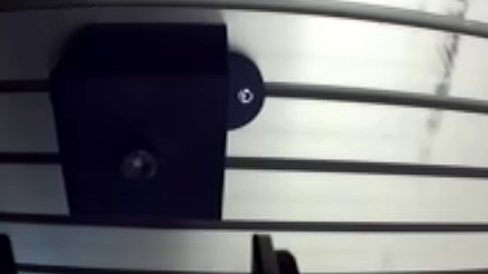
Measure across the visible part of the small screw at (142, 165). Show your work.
True size ≈ 1.5 cm
Edge pixels: (122, 165), (156, 165)
Size in the image = 156 - 122 = 34 px
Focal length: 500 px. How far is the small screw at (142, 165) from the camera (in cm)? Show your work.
Depth = focal length × true size / size in the image = 500 × 1.5 / 34 = 22.1 cm
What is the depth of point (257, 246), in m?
0.158
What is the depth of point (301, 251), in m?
0.347
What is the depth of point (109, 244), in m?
0.342
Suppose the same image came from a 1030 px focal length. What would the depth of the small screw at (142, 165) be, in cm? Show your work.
Depth = focal length × true size / size in the image = 1030 × 1.5 / 34 = 45.4 cm
